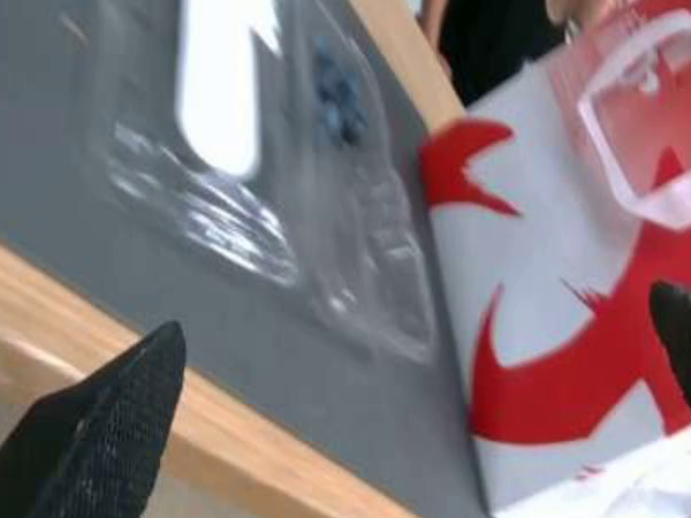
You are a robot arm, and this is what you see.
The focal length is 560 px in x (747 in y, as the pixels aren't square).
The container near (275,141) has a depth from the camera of 307 millimetres.
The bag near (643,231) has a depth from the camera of 367 millimetres.
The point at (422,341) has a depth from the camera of 387 millimetres.
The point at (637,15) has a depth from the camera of 422 millimetres.
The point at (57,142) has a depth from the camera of 183 millimetres.
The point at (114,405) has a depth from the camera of 92 millimetres.
